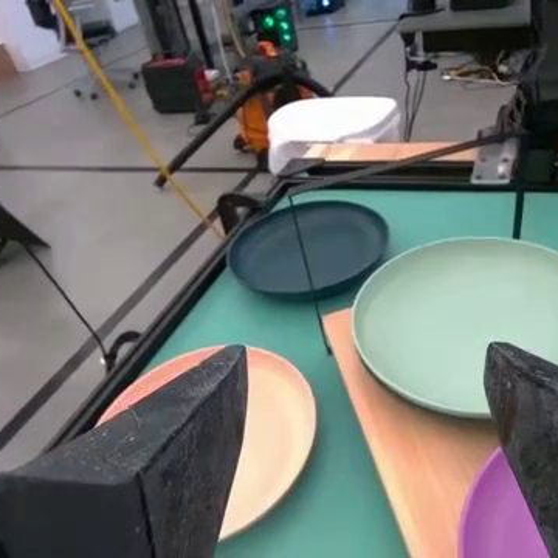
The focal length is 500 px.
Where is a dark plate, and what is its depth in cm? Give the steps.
Pixel: (343, 230)
Edges: (228, 260), (388, 240)
Size in the image = sqrt((388 - 228)**2 + (260 - 240)**2) = 161 px
Physical size ~ 19.4 cm
Depth = focal length * physical size / size in the image = 500 * 19.4 / 161 = 60.2 cm
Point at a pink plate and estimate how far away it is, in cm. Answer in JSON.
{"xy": [501, 535], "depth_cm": 27.6}
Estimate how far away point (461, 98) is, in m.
3.250
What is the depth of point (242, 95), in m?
2.661
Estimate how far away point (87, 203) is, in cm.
291.0
